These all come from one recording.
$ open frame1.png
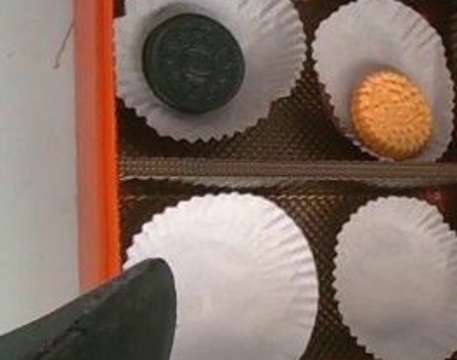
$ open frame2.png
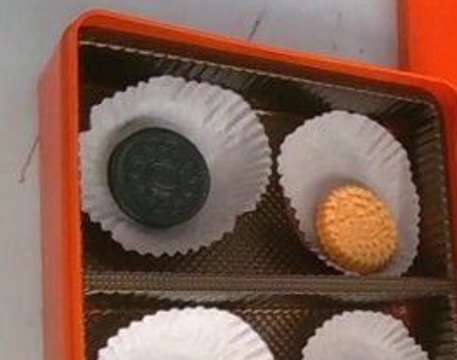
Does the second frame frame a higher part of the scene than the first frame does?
yes
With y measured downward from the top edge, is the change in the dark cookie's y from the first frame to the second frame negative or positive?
positive
